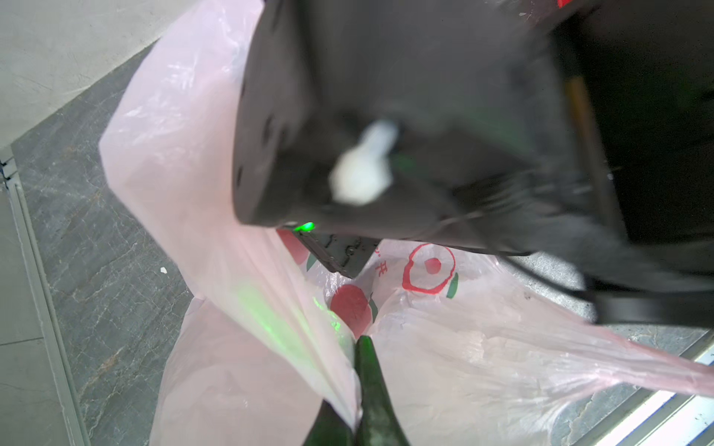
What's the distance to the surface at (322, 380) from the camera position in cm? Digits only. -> 7.4
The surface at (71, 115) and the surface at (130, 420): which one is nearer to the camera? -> surface at (130, 420)
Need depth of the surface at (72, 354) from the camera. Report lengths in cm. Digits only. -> 30.8
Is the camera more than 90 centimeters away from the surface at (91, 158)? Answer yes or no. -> No.
